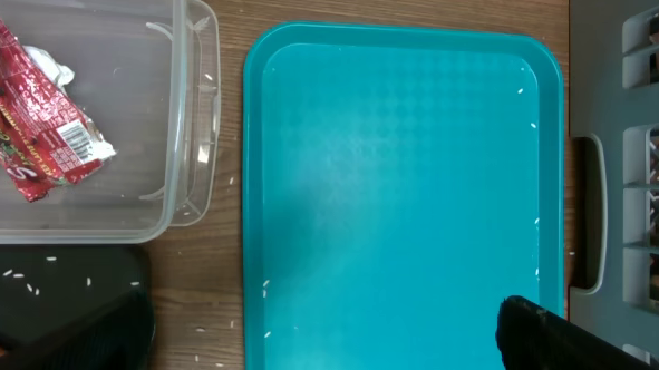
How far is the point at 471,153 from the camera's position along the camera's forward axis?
1.146 feet

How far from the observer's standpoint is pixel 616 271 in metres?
0.326

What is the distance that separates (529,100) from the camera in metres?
0.359

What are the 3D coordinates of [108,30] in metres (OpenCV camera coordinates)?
(-0.182, -0.127, 0.293)

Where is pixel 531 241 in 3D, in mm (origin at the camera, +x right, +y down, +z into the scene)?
(202, 56, 362)

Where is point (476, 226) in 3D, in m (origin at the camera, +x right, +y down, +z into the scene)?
(0.142, 0.040, 0.351)

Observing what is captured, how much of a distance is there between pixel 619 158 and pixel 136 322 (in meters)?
0.392

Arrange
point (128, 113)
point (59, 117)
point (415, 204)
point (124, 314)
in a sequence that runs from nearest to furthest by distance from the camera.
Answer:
point (124, 314)
point (59, 117)
point (128, 113)
point (415, 204)

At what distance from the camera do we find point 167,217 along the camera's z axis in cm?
20.8

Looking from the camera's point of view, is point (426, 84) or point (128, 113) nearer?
point (128, 113)

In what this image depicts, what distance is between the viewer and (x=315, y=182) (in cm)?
32.3

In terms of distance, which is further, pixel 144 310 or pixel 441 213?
pixel 441 213

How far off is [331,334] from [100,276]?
0.201 metres

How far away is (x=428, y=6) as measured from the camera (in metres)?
0.343

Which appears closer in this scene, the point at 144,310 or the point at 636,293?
the point at 144,310

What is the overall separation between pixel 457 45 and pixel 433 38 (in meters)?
0.028

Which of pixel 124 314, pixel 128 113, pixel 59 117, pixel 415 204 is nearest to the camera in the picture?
pixel 124 314

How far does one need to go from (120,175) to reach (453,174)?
0.295m

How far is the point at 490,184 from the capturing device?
1.159 feet

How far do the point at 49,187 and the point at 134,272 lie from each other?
9.0 centimetres

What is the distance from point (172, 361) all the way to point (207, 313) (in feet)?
0.163

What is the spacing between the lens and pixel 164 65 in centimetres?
30.0

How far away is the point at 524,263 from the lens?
361mm
